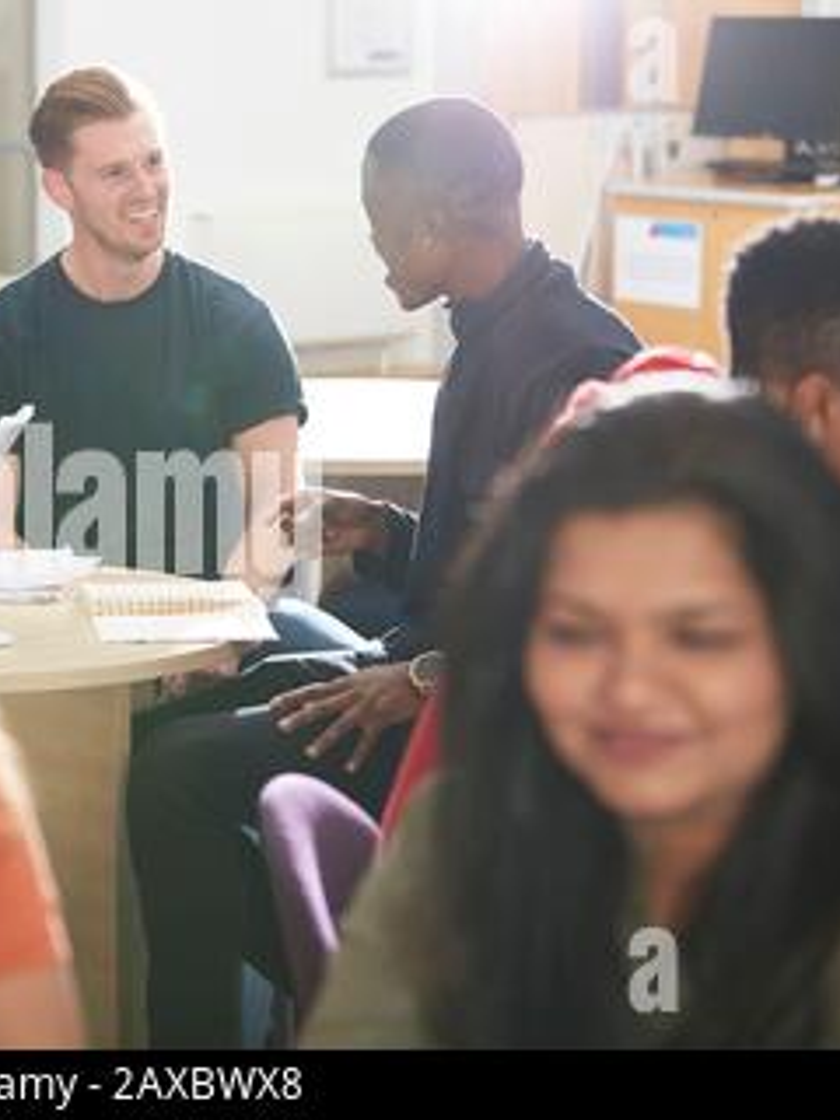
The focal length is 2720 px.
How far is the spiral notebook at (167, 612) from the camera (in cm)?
350.2
